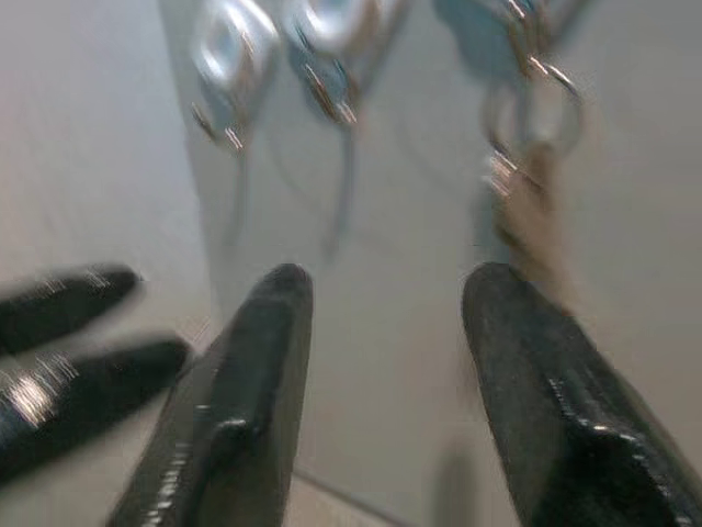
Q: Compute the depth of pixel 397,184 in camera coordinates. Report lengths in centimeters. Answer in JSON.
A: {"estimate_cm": 14.7}
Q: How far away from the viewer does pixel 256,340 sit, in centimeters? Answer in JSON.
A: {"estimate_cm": 6.6}
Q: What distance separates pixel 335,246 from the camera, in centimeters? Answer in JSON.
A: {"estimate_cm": 17.2}
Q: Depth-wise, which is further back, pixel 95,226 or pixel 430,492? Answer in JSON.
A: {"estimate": "pixel 95,226"}
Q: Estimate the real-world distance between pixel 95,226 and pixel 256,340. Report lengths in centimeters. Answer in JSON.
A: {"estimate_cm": 30.7}
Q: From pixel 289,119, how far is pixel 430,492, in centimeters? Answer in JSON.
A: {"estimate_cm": 14.9}
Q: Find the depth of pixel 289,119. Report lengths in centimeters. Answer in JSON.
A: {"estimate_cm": 17.1}
